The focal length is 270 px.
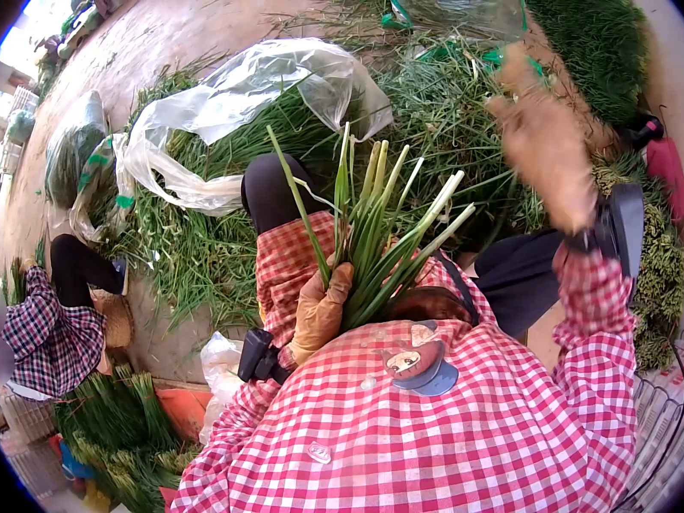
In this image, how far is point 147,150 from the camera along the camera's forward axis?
45.4 centimetres

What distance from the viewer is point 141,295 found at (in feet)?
2.87

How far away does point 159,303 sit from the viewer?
0.85 m

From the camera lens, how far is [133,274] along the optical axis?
2.844ft

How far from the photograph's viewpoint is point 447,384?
193mm

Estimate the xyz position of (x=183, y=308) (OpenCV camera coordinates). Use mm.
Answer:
(-577, 194, 824)

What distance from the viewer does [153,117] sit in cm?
39.7

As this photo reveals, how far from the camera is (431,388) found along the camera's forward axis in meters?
0.19

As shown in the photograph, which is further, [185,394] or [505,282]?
[185,394]

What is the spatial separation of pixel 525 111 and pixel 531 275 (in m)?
0.35

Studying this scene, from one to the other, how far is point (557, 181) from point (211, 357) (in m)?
0.89

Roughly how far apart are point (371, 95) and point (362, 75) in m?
0.05

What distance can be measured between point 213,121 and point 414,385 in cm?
62.1

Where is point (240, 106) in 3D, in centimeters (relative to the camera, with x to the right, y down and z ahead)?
(-25.3, -36.6, 53.9)

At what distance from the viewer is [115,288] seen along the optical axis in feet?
2.82

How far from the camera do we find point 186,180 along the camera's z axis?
1.625 ft

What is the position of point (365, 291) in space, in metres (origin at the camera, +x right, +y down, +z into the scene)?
(0.026, 0.040, 0.298)

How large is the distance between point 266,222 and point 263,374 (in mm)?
208

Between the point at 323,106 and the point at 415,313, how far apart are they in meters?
0.49
